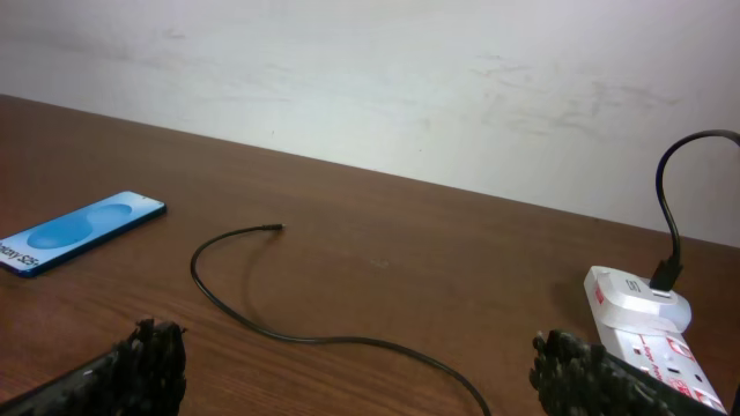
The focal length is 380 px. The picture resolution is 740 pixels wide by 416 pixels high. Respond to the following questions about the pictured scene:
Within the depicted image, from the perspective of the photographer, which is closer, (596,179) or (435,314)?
(435,314)

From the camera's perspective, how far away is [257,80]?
0.642 m

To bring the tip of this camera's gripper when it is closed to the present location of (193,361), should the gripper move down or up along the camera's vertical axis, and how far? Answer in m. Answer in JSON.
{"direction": "down", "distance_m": 0.084}

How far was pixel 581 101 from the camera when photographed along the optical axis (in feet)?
1.704

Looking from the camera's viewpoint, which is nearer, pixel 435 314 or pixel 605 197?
pixel 435 314

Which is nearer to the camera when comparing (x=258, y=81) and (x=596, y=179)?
(x=596, y=179)

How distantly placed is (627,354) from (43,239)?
559 mm

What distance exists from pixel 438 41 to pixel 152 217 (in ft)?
1.480

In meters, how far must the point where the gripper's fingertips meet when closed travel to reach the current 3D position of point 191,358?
0.249

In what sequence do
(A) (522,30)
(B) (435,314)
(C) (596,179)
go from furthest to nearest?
(C) (596,179) → (A) (522,30) → (B) (435,314)

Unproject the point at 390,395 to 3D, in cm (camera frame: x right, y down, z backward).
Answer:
(1.7, 14.0, -27.7)

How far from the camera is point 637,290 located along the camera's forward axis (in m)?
0.320

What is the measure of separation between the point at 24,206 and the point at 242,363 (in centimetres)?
37.7

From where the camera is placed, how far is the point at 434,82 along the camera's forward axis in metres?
0.564

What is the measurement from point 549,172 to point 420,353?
391 mm

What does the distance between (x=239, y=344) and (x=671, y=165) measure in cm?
59.8

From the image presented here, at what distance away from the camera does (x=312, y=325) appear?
0.330 metres

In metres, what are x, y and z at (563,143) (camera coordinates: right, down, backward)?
(0.289, -0.092, -0.549)

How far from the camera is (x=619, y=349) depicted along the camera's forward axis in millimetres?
310

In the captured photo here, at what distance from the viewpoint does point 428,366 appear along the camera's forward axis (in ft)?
0.995

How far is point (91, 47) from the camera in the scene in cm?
70.8

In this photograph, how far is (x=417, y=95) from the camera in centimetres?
57.8

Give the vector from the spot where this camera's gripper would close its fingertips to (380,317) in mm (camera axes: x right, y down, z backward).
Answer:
(13, 67, -252)

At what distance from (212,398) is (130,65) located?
0.683 metres

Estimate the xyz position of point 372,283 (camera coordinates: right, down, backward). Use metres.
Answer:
(0.006, 0.079, -0.387)

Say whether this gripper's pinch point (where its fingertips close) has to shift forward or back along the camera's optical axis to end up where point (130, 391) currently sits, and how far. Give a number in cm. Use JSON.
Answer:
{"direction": "back", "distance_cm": 2.1}

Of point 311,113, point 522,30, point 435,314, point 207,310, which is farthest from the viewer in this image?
point 311,113
